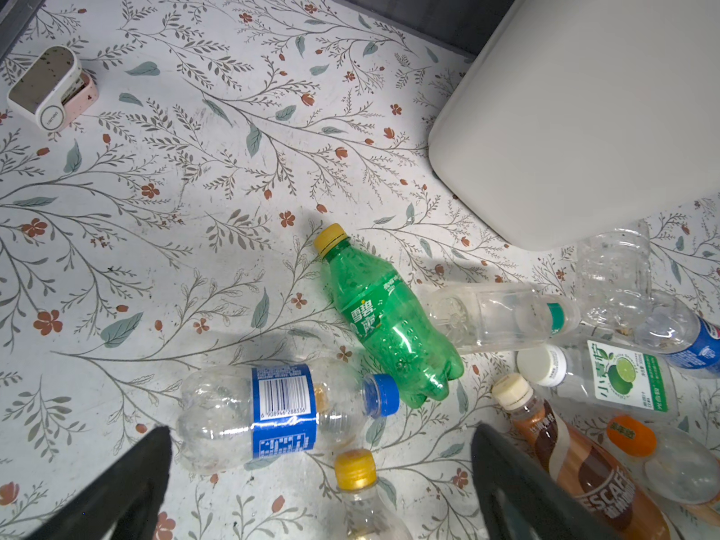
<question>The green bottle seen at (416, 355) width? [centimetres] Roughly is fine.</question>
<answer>about 6 centimetres</answer>
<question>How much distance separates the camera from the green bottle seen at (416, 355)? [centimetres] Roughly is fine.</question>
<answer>about 24 centimetres</answer>
